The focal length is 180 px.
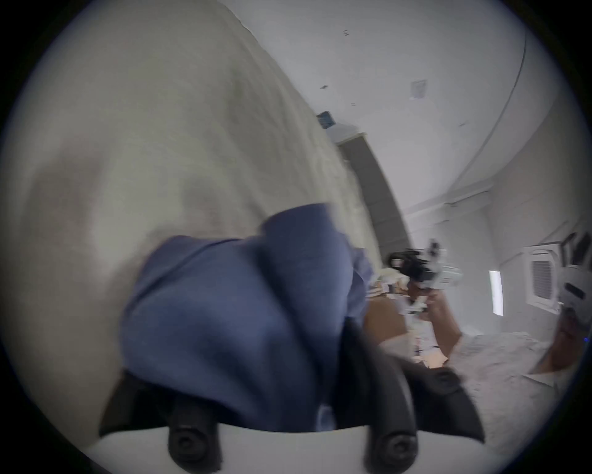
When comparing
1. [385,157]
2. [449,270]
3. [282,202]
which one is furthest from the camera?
[385,157]

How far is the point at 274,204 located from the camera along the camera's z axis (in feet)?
0.524

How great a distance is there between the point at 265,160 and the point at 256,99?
0.410 feet

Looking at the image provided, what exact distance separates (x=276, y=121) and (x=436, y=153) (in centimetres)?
283.8

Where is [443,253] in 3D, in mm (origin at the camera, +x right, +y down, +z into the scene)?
(333, 36, 304)

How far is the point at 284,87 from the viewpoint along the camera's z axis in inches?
16.56

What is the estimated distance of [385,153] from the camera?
1.786m

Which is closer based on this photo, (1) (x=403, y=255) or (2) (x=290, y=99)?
(1) (x=403, y=255)

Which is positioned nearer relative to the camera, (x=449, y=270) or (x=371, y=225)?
(x=449, y=270)

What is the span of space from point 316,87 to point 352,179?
27.89 inches

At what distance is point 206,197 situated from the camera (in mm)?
93

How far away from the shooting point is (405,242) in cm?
107.1

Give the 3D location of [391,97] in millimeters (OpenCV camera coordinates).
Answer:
(766, -1134, 973)

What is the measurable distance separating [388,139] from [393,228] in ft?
3.646

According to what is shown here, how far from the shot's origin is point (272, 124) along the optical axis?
0.217 m

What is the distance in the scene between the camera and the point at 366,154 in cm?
127.3

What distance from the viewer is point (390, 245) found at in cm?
111.5

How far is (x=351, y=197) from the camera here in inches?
33.33

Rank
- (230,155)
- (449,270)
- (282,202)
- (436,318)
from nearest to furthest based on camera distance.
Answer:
(230,155), (282,202), (449,270), (436,318)

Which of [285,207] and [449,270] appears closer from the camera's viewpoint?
[285,207]

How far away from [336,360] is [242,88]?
0.281m

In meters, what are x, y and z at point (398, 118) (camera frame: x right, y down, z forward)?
(0.967, -1.124, 1.221)

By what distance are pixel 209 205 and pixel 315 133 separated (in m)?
0.601
